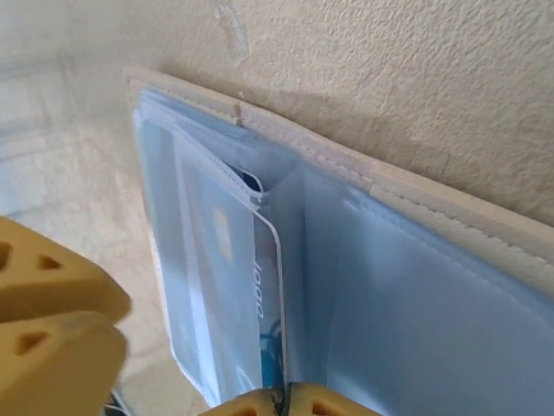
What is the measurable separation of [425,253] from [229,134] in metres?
0.05

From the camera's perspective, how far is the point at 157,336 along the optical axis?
244 millimetres

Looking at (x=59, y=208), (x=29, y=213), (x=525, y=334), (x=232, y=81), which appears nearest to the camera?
(x=525, y=334)

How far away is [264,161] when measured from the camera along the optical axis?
4.10 inches

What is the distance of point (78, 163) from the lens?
27.4cm

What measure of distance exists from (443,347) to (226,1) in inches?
3.25

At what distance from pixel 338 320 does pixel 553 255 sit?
50mm

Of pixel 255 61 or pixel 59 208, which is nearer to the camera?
pixel 255 61

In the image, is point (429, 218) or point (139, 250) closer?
point (429, 218)

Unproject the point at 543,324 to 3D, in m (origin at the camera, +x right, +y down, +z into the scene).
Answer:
(0.036, 0.016, 0.066)

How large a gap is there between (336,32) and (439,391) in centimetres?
6.3

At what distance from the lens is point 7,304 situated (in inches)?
4.41

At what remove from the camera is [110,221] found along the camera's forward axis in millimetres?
253

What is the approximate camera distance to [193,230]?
14.2 cm

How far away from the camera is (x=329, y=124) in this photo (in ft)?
0.30

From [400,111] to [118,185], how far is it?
0.17 m

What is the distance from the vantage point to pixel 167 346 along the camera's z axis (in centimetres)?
23.4

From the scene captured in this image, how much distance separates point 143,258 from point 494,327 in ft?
0.57

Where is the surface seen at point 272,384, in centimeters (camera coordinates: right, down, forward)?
(-0.1, 3.4, 9.4)

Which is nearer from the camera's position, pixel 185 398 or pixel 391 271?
pixel 391 271

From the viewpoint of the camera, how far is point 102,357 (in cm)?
10.6

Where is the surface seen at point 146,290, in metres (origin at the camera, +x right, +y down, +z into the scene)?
(-0.062, 0.039, 0.237)

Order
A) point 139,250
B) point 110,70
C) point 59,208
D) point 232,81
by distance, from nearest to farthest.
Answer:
point 232,81 < point 110,70 < point 139,250 < point 59,208
